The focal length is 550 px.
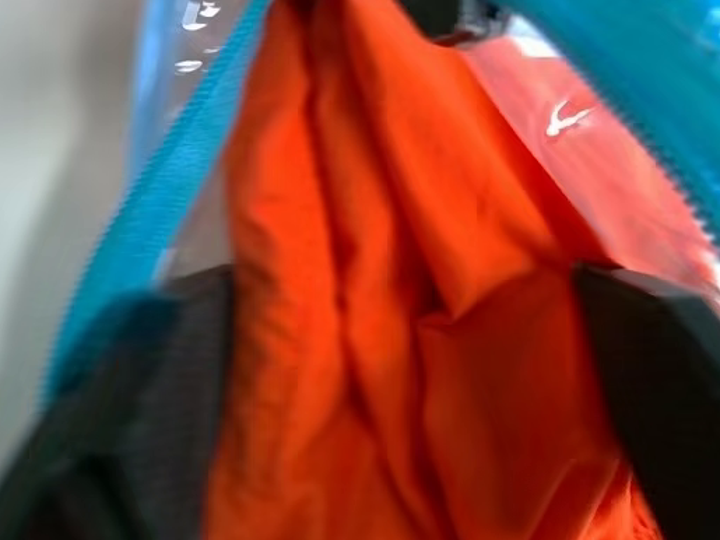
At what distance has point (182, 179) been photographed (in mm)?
91

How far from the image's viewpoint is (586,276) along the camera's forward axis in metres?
0.094

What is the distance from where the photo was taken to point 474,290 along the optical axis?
0.096 meters

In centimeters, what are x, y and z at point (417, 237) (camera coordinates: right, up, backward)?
(1.0, 0.6, -9.8)

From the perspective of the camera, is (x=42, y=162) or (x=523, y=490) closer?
(x=523, y=490)

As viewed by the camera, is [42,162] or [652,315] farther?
[42,162]

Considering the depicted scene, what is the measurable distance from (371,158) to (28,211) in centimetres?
7.0

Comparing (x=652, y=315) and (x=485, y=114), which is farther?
(x=485, y=114)

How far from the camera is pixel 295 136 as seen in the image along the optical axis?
0.099 m

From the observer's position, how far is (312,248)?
9.4 centimetres

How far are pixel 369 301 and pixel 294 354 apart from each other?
16mm

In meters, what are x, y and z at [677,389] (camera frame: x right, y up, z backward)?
(0.041, -0.015, -0.069)

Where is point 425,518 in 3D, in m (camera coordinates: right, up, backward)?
(0.010, -0.039, -0.087)

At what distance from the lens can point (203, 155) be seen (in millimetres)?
94

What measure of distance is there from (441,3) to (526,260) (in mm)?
49

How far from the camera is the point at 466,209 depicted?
9.8 centimetres

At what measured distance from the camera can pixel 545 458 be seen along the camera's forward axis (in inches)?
3.35

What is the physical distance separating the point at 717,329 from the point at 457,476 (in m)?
0.043

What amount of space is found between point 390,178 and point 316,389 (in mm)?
39

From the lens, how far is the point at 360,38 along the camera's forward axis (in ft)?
0.316
